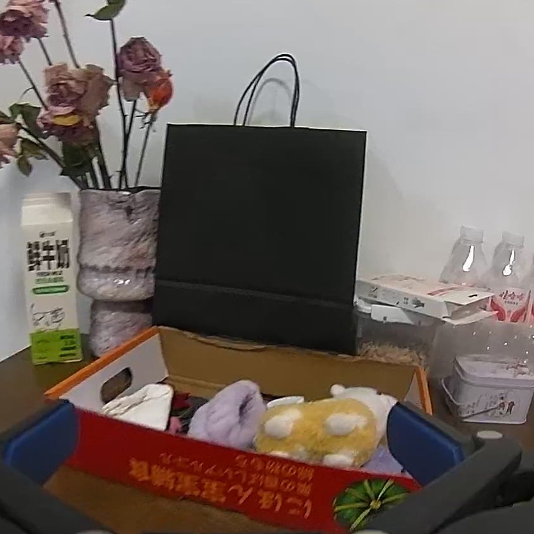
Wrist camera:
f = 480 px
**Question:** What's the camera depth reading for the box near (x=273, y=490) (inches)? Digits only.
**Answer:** 13.3

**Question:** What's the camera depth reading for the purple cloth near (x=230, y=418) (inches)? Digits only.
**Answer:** 16.4

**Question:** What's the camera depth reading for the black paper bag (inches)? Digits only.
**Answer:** 22.0

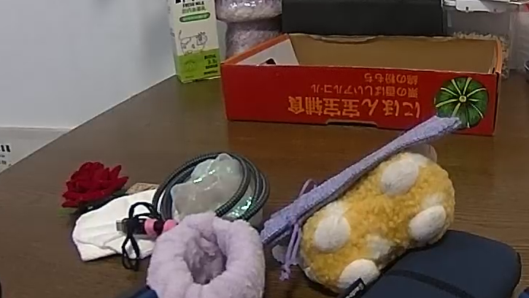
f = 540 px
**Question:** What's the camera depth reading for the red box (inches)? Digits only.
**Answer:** 24.5

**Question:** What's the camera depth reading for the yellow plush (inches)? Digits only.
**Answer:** 12.3

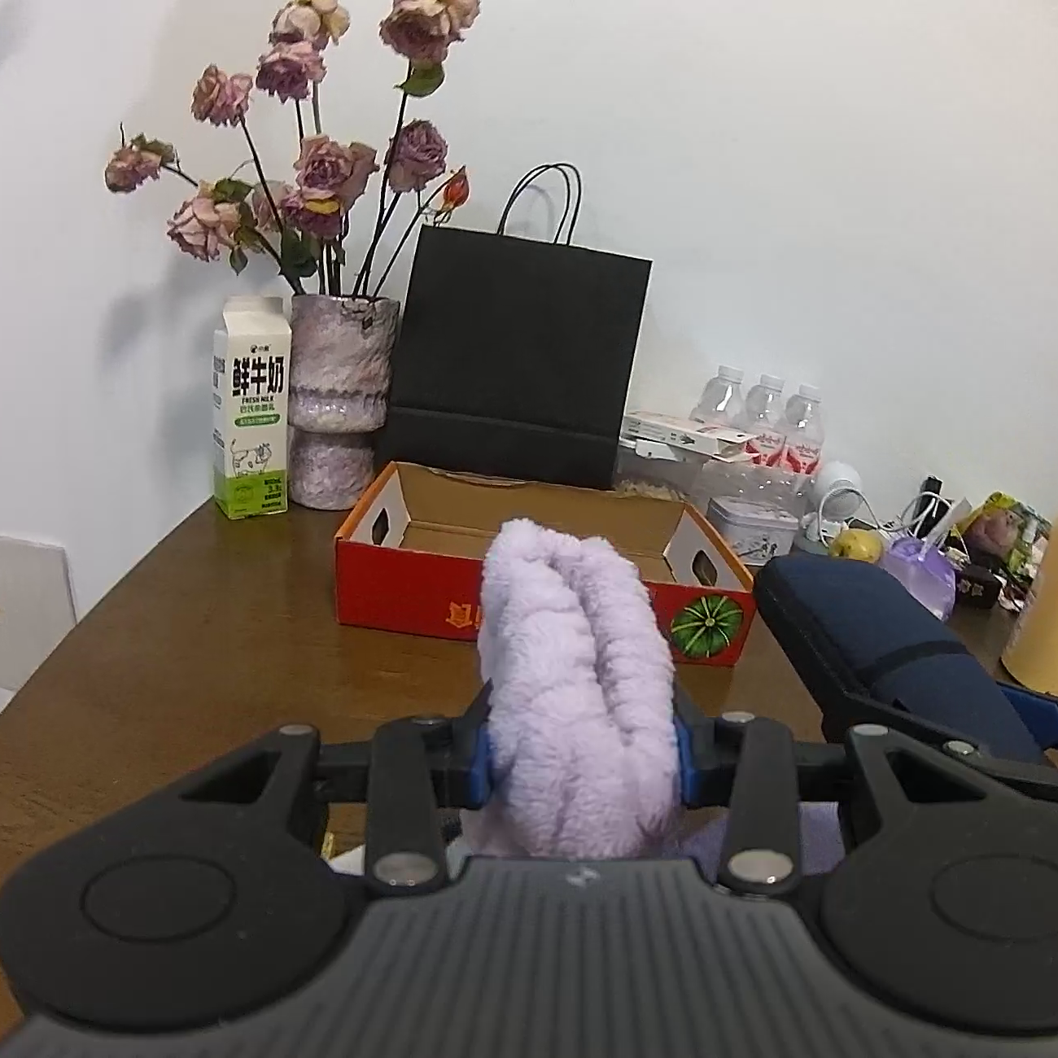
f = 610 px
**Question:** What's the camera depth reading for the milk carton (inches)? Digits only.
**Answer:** 20.9

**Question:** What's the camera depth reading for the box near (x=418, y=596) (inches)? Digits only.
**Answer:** 17.2

